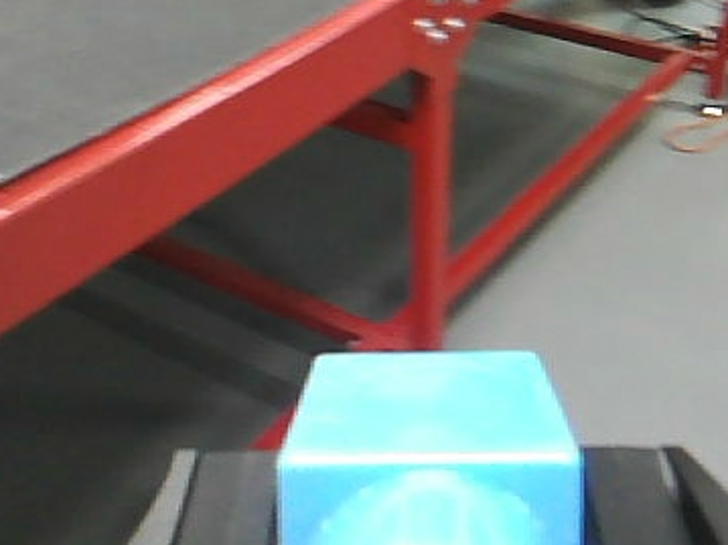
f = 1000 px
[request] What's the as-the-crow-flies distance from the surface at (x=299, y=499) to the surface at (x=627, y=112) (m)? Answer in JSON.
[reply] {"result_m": 2.290}
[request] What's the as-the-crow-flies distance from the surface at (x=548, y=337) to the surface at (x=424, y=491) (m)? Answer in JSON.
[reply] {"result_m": 1.734}
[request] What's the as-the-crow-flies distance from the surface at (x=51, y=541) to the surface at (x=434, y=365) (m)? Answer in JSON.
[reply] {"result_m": 1.451}
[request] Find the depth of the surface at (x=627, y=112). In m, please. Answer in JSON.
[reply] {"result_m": 2.275}
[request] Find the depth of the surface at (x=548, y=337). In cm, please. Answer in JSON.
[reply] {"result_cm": 179.9}
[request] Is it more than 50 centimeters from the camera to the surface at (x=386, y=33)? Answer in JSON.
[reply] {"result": true}
